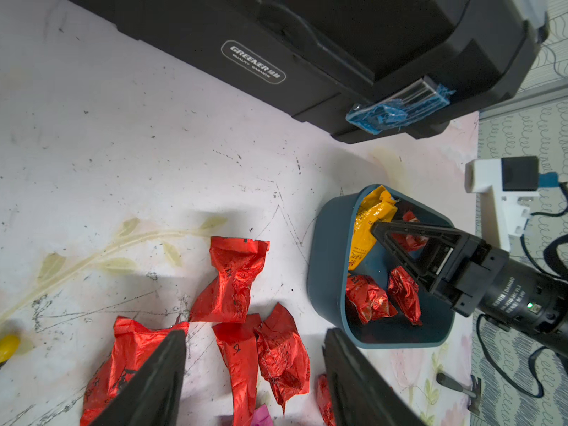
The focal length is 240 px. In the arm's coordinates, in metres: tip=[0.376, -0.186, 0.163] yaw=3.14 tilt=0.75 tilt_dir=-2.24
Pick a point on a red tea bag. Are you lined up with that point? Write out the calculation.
Red tea bag: at (237, 255)
Going straight down, the gripper lands at: (176, 281)
Error right in the picture ≈ 0.042 m
Error up in the picture ≈ 0.023 m
Picture right, in the arm's axes = (cos(yaw), sin(yaw)) = (cos(3.14), sin(3.14)) = (-1.000, 0.002)
Picture up, in the arm's axes = (-sin(yaw), cos(yaw)) = (-0.002, -1.000)
Move = error right × picture right + error up × picture up = 0.042 × (-1.000, 0.002) + 0.023 × (-0.002, -1.000) = (-0.042, -0.023) m
Goal = tip + move = (0.376, -0.186) + (-0.042, -0.023) = (0.334, -0.209) m
Length of the move = √((-0.042)² + (-0.023)²) = 0.048 m
Lined up (within 0.02 m)? 0.048 ≥ 0.02, so no
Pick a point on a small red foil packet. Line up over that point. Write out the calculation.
Small red foil packet: at (367, 296)
Going straight down, the gripper lands at: (176, 281)
Error right in the picture ≈ 0.219 m
Error up in the picture ≈ -0.033 m
Picture right, in the arm's axes = (cos(yaw), sin(yaw)) = (cos(3.14), sin(3.14)) = (-1.000, 0.002)
Picture up, in the arm's axes = (-sin(yaw), cos(yaw)) = (-0.002, -1.000)
Move = error right × picture right + error up × picture up = 0.219 × (-1.000, 0.002) + (-0.033) × (-0.002, -1.000) = (-0.219, 0.033) m
Goal = tip + move = (0.376, -0.186) + (-0.219, 0.033) = (0.157, -0.153) m
Length of the move = √((-0.219)² + 0.033²) = 0.221 m
Lined up to begin with (within 0.02 m)? 0.221 ≥ 0.02, so no
